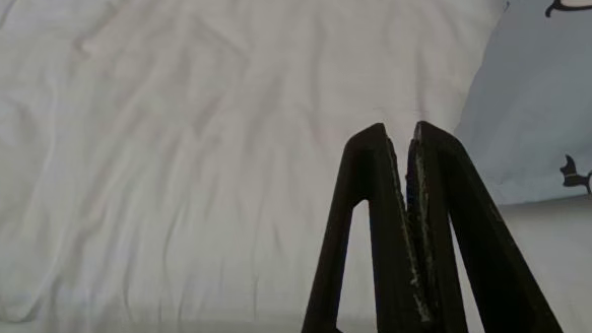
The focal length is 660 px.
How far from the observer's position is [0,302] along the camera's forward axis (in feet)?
1.491

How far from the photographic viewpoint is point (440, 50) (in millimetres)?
574

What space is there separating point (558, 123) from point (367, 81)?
0.642ft

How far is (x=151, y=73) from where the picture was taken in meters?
0.574

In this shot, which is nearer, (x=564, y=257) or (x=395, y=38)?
(x=564, y=257)

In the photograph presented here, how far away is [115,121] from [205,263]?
157 millimetres

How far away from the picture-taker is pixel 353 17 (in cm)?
62.2

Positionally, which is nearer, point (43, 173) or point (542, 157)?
point (542, 157)

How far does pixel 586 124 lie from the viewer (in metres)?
0.377

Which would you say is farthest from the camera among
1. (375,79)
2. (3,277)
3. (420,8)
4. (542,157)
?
(420,8)

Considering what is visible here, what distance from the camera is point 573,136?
379 mm

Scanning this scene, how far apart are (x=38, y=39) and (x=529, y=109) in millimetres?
453

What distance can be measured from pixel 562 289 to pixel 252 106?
0.273 meters

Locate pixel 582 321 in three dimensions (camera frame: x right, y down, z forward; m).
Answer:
(0.186, 0.101, 0.409)

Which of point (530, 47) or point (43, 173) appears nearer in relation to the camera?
point (530, 47)

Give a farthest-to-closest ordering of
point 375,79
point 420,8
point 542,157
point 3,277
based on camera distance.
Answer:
1. point 420,8
2. point 375,79
3. point 3,277
4. point 542,157

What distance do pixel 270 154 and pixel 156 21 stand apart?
0.225 meters

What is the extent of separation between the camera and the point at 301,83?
549 mm

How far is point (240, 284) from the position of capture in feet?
1.424

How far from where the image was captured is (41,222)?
471 millimetres

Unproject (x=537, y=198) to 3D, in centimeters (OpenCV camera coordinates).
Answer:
(14.7, 1.9, 38.5)

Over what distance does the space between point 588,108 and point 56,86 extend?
1.375 feet

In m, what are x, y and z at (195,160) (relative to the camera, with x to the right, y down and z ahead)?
(-0.073, -0.004, 0.494)
